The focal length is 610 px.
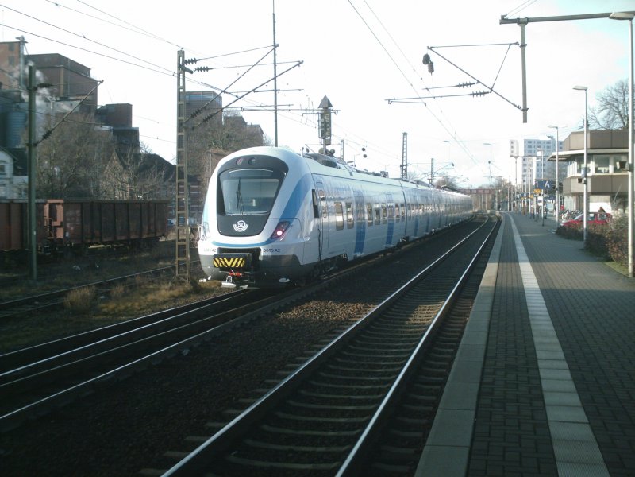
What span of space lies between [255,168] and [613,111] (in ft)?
181

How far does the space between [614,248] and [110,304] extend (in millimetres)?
15422

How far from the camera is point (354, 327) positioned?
9.73 metres

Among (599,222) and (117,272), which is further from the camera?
(599,222)

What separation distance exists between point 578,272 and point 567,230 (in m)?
18.2

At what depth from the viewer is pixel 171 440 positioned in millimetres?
5375

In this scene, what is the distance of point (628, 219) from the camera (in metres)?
18.7

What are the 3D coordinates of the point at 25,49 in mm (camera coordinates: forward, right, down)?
(61406, -29498, -19011)

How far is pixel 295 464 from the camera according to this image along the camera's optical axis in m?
4.84

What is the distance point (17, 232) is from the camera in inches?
878

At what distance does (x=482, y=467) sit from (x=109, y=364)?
17.8 feet

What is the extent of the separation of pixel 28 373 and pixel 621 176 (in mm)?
47910

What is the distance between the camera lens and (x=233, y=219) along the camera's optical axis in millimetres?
12906

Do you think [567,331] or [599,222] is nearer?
[567,331]

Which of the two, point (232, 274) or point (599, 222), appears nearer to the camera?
point (232, 274)

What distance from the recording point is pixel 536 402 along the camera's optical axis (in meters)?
6.11

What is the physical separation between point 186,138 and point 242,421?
1153 centimetres

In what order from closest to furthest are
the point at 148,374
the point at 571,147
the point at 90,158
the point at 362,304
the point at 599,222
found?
the point at 148,374
the point at 362,304
the point at 599,222
the point at 90,158
the point at 571,147

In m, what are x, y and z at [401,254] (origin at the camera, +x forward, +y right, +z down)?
(25.89, 3.56, 0.69)

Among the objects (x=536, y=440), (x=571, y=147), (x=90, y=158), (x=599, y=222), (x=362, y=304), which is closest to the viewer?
(x=536, y=440)

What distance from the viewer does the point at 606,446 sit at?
16.3ft

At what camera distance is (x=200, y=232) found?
1350cm

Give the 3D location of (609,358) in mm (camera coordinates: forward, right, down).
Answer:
(7797, 3735, 1530)
